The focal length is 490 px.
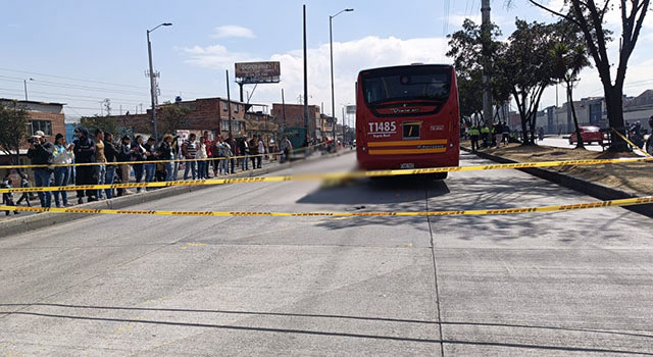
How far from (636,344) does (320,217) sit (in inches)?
218

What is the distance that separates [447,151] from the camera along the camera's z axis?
946cm

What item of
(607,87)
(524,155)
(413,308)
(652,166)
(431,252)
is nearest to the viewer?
(413,308)

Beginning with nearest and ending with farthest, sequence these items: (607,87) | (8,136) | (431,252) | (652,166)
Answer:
(431,252), (652,166), (607,87), (8,136)

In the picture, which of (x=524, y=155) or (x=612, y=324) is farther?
(x=524, y=155)

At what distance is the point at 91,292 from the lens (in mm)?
4617

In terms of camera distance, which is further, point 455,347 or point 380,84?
point 380,84

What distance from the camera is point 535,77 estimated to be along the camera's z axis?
28.3 meters

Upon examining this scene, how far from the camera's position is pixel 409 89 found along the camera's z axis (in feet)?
31.1

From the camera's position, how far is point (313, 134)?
47656 mm

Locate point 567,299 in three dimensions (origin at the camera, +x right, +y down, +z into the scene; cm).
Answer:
(200, 100, 403)

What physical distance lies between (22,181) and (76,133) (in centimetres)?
234

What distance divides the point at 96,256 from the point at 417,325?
14.4 feet

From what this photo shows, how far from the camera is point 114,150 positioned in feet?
41.3

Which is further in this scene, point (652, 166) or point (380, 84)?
point (652, 166)

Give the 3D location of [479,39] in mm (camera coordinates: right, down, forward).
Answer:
(9710, -8865, 30875)

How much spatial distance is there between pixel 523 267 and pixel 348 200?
194 cm

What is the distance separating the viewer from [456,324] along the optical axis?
3.56m

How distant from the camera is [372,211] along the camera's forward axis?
8656 mm

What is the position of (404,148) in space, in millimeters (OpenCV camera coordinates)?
(1213, -468, 7539)

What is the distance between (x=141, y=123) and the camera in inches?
2405

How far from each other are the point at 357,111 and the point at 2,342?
837 cm

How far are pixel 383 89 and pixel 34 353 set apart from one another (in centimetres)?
818
